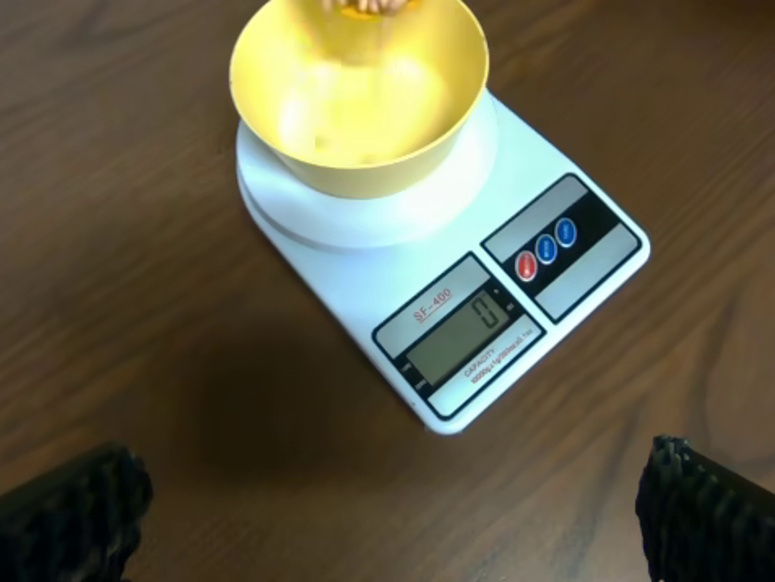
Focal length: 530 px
**How far the fingers are from the white scale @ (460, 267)?
A: 0.08 m
B: 0.26 m
C: 0.18 m
D: 0.12 m**
C

**How far the fingers are from the pale-yellow bowl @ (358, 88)?
A: 0.24 m
B: 0.17 m
C: 0.11 m
D: 0.08 m**
A

**How far the fingers are from the grey display @ (478, 321)?
A: 0.17 m
B: 0.09 m**
A

